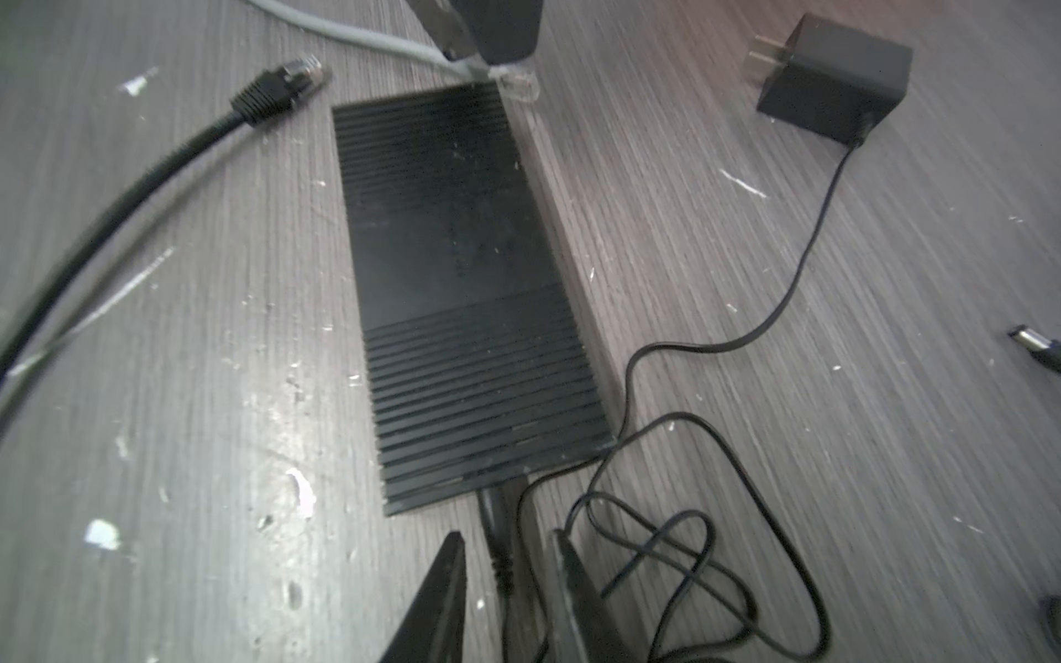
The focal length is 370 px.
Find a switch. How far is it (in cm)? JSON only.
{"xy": [459, 258], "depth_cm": 12.5}
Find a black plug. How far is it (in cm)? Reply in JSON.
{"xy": [495, 517], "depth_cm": 11.5}
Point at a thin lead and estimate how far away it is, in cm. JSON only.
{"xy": [654, 554], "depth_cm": 11.9}
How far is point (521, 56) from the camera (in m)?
0.111
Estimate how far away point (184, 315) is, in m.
0.142
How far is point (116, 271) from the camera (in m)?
0.148
